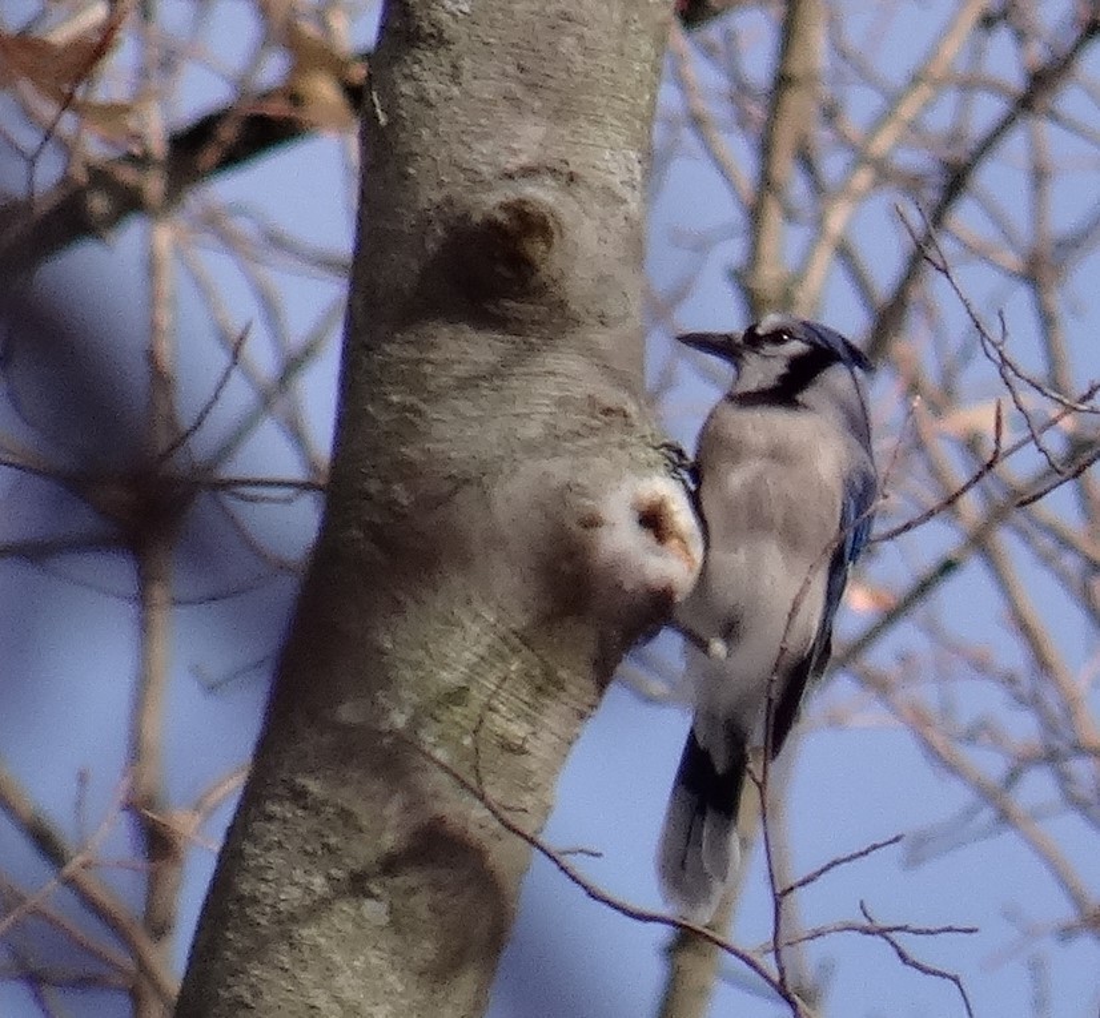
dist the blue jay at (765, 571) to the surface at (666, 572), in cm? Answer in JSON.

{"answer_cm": 35.9}

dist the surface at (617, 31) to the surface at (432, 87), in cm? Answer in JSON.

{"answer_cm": 5.7}

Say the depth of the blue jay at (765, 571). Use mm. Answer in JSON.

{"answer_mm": 1139}

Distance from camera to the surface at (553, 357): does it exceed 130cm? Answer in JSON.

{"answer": false}

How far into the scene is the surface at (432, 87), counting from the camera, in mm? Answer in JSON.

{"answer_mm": 783}

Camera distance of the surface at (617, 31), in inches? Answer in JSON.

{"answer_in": 31.3}

